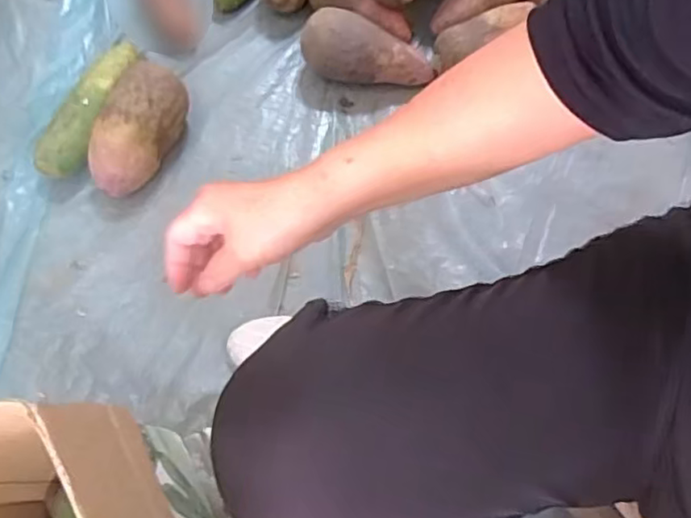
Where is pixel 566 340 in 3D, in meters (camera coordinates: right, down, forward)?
(0.123, 0.045, 0.327)

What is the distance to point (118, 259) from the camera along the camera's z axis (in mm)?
753

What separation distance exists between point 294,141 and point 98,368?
36.9 centimetres

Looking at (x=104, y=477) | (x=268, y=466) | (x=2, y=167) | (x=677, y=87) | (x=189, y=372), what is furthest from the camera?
(x=2, y=167)

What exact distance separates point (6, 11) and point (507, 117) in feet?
2.63

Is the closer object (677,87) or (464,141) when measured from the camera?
(677,87)

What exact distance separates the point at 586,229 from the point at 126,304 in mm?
571

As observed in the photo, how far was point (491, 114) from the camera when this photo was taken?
1.135ft

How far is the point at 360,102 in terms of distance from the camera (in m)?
0.81

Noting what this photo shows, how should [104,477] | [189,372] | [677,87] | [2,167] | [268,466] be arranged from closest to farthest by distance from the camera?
[268,466] → [677,87] → [104,477] → [189,372] → [2,167]

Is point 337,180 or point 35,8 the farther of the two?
point 35,8

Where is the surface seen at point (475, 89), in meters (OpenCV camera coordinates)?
(0.072, -0.093, 0.339)

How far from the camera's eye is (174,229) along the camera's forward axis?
1.375 ft

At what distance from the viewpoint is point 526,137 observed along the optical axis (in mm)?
356

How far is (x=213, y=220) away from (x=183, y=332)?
34.2 cm

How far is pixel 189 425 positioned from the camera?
68.1cm

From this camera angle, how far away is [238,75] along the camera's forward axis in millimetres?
834

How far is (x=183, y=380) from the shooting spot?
700mm

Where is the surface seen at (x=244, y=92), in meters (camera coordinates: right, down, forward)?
(-0.132, -0.220, 0.825)

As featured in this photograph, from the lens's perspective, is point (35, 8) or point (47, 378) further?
point (35, 8)

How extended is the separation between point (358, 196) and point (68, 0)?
0.73 m

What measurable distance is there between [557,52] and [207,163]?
555 mm

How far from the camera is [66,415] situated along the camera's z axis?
13.40 inches
